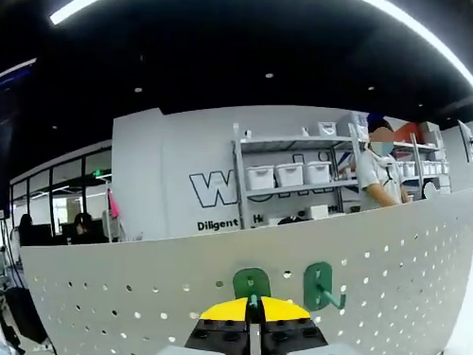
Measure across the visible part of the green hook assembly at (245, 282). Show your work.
Real span ≈ 2.5 cm
Opposite edges: (232, 284), (268, 281)
Apparent span = √((268 - 232)² + (284 - 281)²) = 36 px
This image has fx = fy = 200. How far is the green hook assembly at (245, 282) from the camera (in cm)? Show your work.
Depth = focal length · real span / apparent span = 200 · 2.5 / 36 = 13.9 cm
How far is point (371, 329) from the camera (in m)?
0.156
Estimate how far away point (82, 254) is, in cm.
12.6
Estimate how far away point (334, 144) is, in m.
2.560
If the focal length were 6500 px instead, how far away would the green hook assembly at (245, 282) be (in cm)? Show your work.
Depth = focal length · real span / apparent span = 6500 · 2.5 / 36 = 451.4 cm
